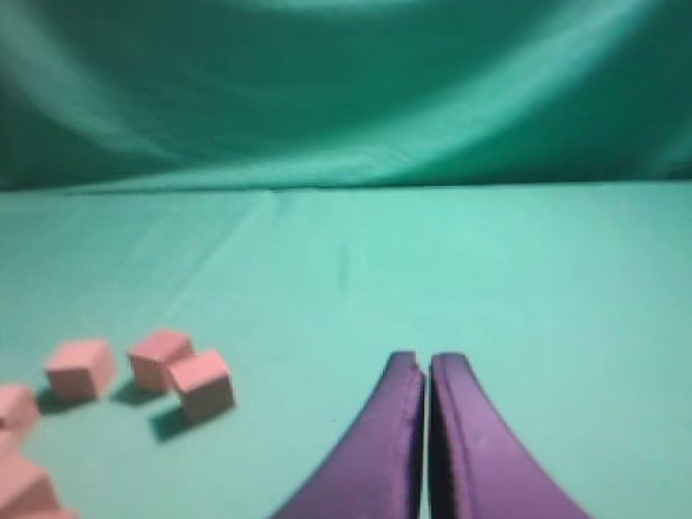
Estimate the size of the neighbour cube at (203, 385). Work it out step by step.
Actual size ≈ 3.8 cm
Edge pixels: (191, 357), (217, 414)
Size in the image = √((217 - 191)² + (414 - 357)²) = 63 px
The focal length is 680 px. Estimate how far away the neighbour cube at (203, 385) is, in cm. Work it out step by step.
Distance = focal length × actual size / size in the image = 680 × 3.8 / 63 = 41.0 cm
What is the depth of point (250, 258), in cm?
61.2
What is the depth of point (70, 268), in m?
0.622
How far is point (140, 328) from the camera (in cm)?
51.2
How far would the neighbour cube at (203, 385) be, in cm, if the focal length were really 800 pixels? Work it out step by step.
Distance = focal length × actual size / size in the image = 800 × 3.8 / 63 = 48.3 cm
